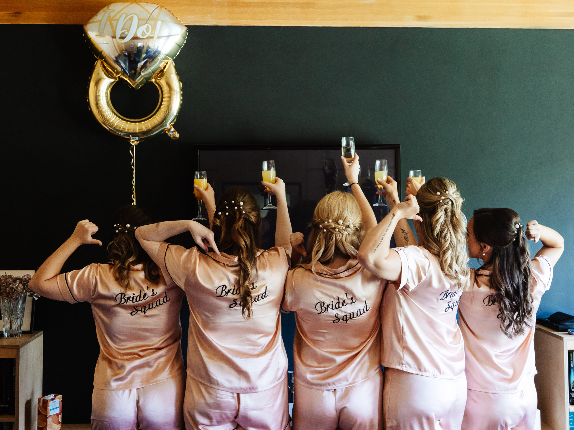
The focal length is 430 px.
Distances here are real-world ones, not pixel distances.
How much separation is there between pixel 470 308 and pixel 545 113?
1.76 meters

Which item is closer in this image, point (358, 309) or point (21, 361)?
point (358, 309)

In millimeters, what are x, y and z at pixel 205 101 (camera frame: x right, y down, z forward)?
(-547, -764, 2872)

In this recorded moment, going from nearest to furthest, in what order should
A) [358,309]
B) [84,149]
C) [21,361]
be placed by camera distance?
[358,309], [21,361], [84,149]

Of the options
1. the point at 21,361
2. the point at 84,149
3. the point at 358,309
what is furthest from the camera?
the point at 84,149

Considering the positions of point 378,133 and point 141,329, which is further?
point 378,133

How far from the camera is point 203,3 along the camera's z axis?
2.83m

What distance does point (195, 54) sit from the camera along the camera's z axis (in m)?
2.87

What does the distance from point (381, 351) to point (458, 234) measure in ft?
2.01

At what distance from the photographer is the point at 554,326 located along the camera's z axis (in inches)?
103

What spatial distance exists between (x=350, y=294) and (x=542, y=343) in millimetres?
1633

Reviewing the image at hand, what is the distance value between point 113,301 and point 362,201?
4.11ft

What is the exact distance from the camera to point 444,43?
2.91 meters

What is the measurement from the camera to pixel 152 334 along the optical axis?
1937mm

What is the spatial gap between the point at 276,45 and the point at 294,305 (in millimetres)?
1847

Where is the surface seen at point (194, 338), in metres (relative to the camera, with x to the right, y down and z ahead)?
(-0.41, 0.54, 1.89)

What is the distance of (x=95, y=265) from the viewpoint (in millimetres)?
1980

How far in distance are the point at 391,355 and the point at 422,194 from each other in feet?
2.38

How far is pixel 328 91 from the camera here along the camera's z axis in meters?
2.88

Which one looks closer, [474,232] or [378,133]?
[474,232]

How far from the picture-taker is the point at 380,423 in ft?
6.00

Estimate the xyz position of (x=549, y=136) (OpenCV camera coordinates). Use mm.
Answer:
(1804, -543, 2920)

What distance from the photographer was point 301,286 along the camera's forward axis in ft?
5.97
